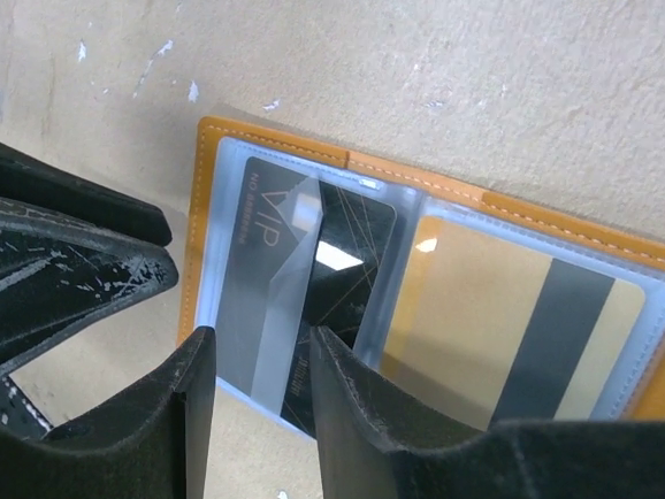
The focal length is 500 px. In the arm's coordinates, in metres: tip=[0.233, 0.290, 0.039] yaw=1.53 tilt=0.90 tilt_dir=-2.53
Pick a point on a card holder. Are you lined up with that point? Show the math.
Card holder: at (560, 284)
Spot straight below the gripper: (312, 313)
Gap right in the picture ~ 0.072 m
Gap up in the picture ~ 0.020 m
Picture right, in the arm's axes = (cos(yaw), sin(yaw)) = (cos(1.53), sin(1.53)) = (0.041, 0.999)
Picture up, in the arm's axes = (-sin(yaw), cos(yaw)) = (-0.999, 0.041)
Move = gap right * picture right + gap up * picture up = 0.072 * (0.041, 0.999) + 0.020 * (-0.999, 0.041) = (-0.017, 0.073) m
New position = tip + move = (0.233, 0.290) + (-0.017, 0.073) = (0.216, 0.363) m
Length of the move = sqrt((-0.017)**2 + 0.073**2) = 0.075 m
Lined up (within 0.02 m)? 0.075 >= 0.02, so no
